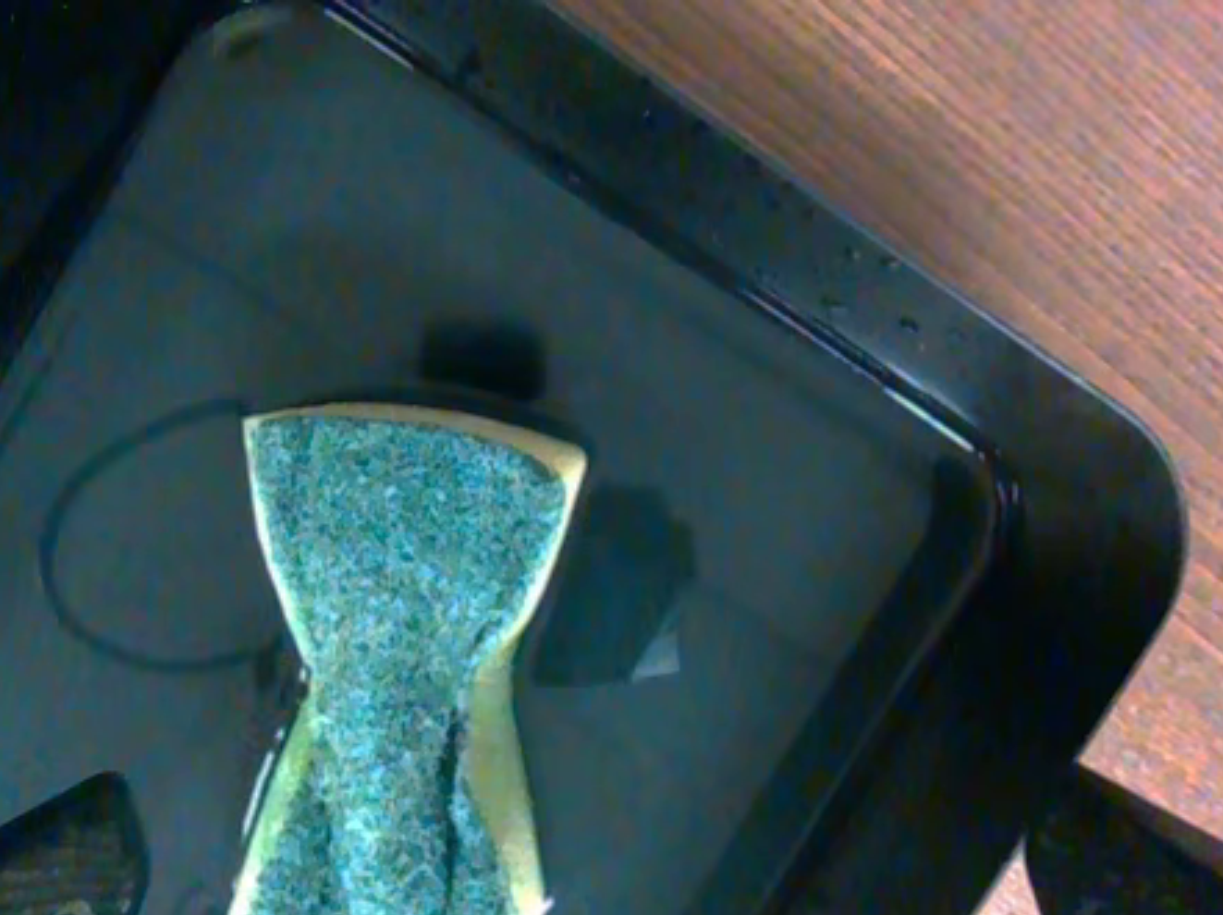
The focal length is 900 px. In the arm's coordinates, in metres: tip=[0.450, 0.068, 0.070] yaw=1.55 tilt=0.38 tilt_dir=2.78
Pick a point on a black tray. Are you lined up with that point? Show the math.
Black tray: at (298, 206)
Going straight down, the gripper lands at: (532, 642)
Error right in the image ≈ -0.042 m
Error up in the image ≈ 0.078 m
Image right, in the arm's axes = (cos(yaw), sin(yaw)) = (cos(1.55), sin(1.55)) = (0.021, 1.000)
Image up, in the arm's axes = (-sin(yaw), cos(yaw)) = (-1.000, 0.021)
Move = error right × image right + error up × image up = -0.042 × (0.021, 1.000) + 0.078 × (-1.000, 0.021) = (-0.079, -0.040) m
Goal = tip + move = (0.450, 0.068) + (-0.079, -0.040) = (0.371, 0.028) m
Length of the move = √((-0.079)² + (-0.040)²) = 0.089 m
Lined up (within 0.02 m)? 0.089 ≥ 0.02, so no
